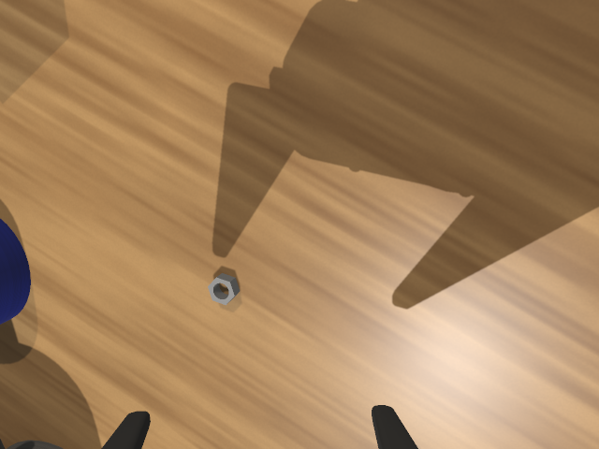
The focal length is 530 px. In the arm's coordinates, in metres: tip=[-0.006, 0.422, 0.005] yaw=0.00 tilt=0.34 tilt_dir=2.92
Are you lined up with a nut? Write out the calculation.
Nut: pixel (217, 291)
Spot straight below the gripper: (309, 340)
Offset right in the picture ≈ -0.035 m
Offset up in the picture ≈ 0.017 m
Picture right, in the arm's axes = (cos(yaw), sin(yaw)) = (cos(0.00), sin(0.00)) = (1.000, 0.000)
Picture up, in the arm's axes = (-sin(yaw), cos(yaw)) = (0.000, 1.000)
Move = offset right × picture right + offset up × picture up = -0.035 × (1.000, 0.000) + 0.017 × (0.000, 1.000) = (-0.035, 0.017) m
New position = tip + move = (-0.006, 0.422) + (-0.035, 0.017) = (-0.041, 0.439) m
Length of the move = √((-0.035)² + 0.017²) = 0.039 m
Lined up (within 0.02 m)? 0.039 ≥ 0.02, so no
